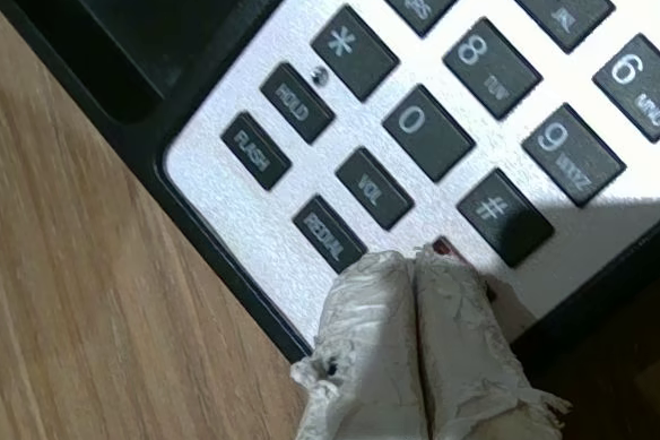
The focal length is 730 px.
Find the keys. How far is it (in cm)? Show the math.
Location: (492, 67)
Endpoints: (462, 38), (519, 98)
Apparent size = sqrt((519 - 462)**2 + (98 - 38)**2) = 83 px
Physical size ~ 1.4 cm
Distance = focal length * physical size / apparent size = 730 * 1.4 / 83 = 12.3 cm
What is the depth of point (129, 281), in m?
0.189
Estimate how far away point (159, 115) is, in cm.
14.8
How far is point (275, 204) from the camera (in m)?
0.142
